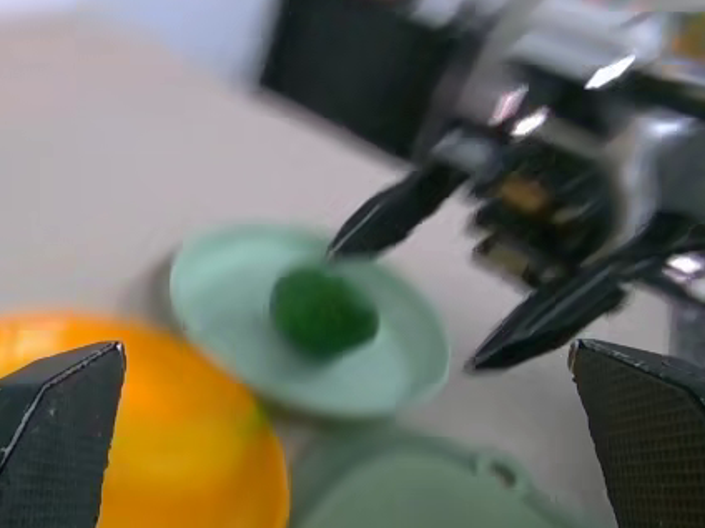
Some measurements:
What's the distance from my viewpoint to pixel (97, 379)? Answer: 8.6 centimetres
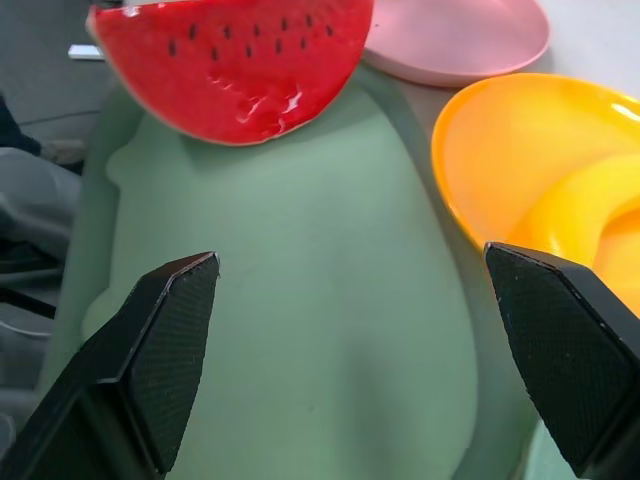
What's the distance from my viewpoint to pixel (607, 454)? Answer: 6.1 centimetres
